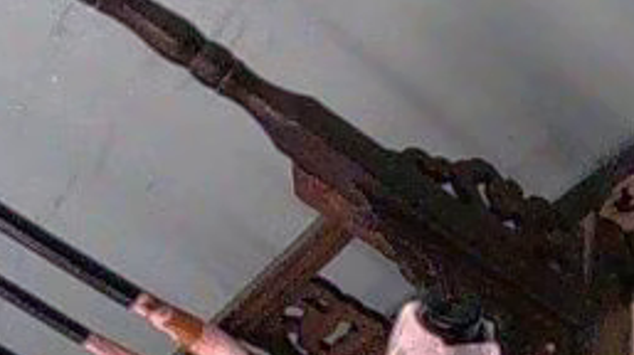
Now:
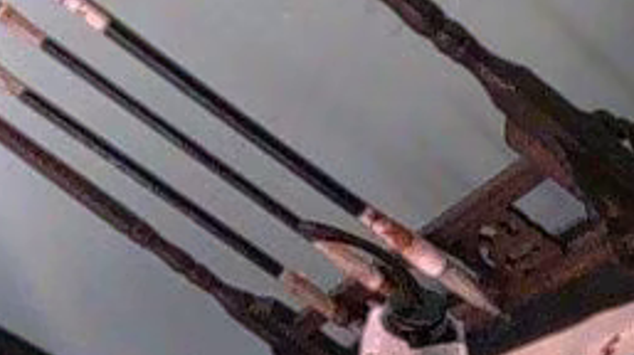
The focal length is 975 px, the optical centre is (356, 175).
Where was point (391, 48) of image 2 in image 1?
[180, 107]
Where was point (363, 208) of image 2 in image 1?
[136, 295]
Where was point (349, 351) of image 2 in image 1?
out of view
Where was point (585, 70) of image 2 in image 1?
[396, 110]
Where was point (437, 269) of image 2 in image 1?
out of view
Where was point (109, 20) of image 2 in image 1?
out of view
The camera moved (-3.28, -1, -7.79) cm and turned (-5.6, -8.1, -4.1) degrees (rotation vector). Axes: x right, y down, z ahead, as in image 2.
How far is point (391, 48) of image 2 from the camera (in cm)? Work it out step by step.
Same point in image 1: (180, 107)
Lens distortion: small
Corrected for the turn = (180, 107) rotated by (5.6, 8.1, 4.1) degrees = (327, 4)
Parallax in x = 327 - 391 = -64 px
Pixels from centre = 327 - 356 = -29 px
Depth = (focal length × move right - pixels from centre × move ahead) / parallax = (975 × (-3.28) - (-29) × (-7.79)) / (-64) = (-3198 - 225.91) / (-64) = -3423.91 / (-64) = 53.5 cm
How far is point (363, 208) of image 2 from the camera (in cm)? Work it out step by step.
Same point in image 1: (136, 295)
Lens distortion: small
Corrected for the turn = (136, 295) rotated by (5.6, 8.1, 4.1) degrees = (274, 187)
Parallax in x = 274 - 363 = -89 px
Pixels from centre = 274 - 356 = -82 px
Depth = (focal length × move right - pixels from centre × move ahead) / parallax = (975 × (-3.28) - (-82) × (-7.79)) / (-89) = (-3198 - 638.78) / (-89) = -3836.78 / (-89) = 43.1 cm
